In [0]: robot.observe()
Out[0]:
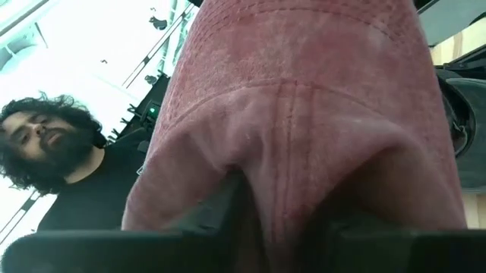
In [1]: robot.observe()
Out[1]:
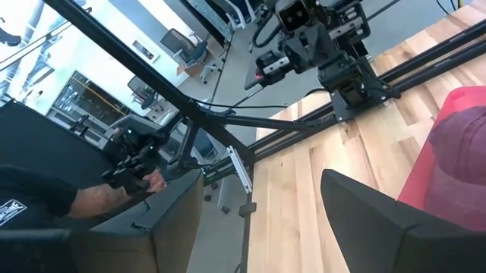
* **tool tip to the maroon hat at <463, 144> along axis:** 19.8 centimetres
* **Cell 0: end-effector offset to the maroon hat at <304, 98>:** 1.0 centimetres right / 4.0 centimetres up / 2.0 centimetres back
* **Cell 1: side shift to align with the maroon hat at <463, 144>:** 28.0 centimetres right
